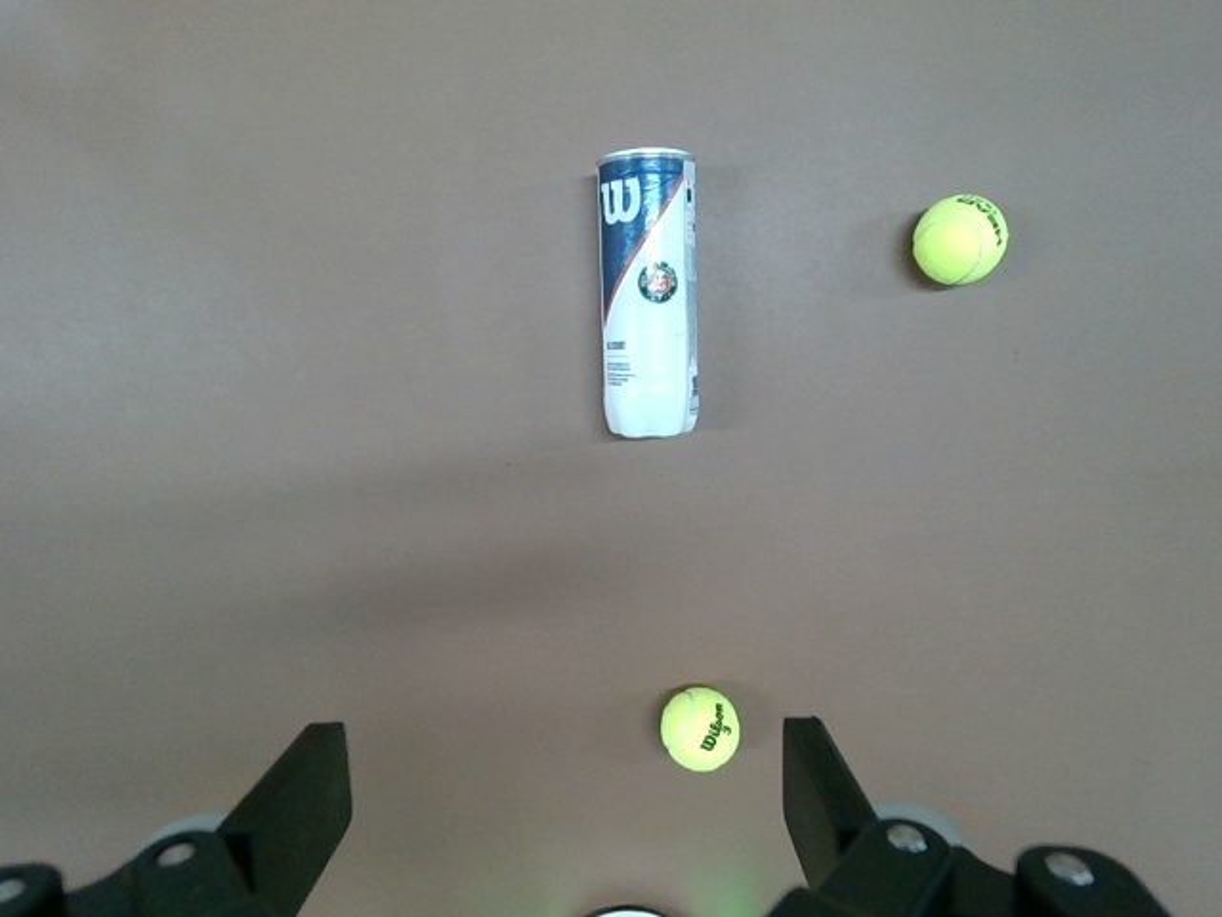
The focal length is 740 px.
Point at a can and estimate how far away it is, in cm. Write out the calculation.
Pixel: (646, 186)
Edges: (645, 147), (651, 436)
Span in the image = sqrt((651 - 645)^2 + (436 - 147)^2) = 289 px
Actual span: about 20.9 cm
Depth = focal length * actual span / span in the image = 740 * 20.9 / 289 = 53.5 cm
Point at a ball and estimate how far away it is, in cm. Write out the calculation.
Pixel: (961, 237)
Edges: (960, 195), (960, 283)
Span in the image = 283 - 195 = 88 px
Actual span: about 6.5 cm
Depth = focal length * actual span / span in the image = 740 * 6.5 / 88 = 54.7 cm
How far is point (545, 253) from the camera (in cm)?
60.9
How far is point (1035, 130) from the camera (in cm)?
58.4
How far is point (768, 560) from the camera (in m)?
0.649
